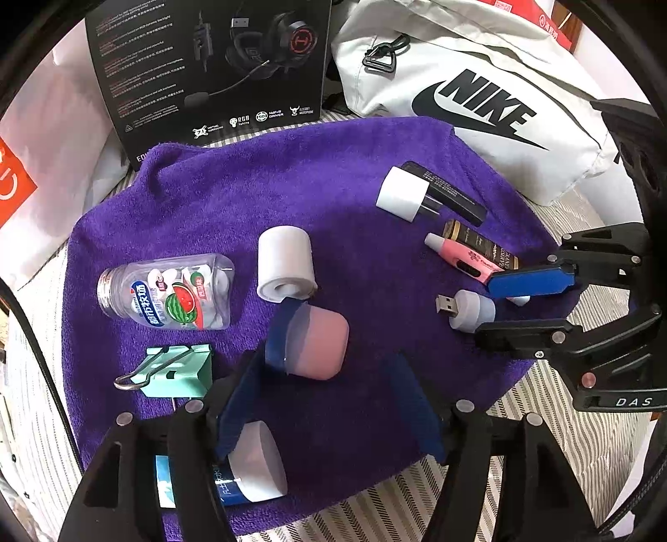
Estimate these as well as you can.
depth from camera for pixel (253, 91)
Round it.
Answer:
roughly 7 inches
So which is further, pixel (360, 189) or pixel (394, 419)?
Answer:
pixel (360, 189)
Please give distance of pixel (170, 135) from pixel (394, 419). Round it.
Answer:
roughly 11 inches
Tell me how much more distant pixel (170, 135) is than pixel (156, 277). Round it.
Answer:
roughly 3 inches
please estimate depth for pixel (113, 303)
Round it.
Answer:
roughly 4 inches
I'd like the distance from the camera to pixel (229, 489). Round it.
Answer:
roughly 3 inches
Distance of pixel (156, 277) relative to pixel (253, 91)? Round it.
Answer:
roughly 8 inches
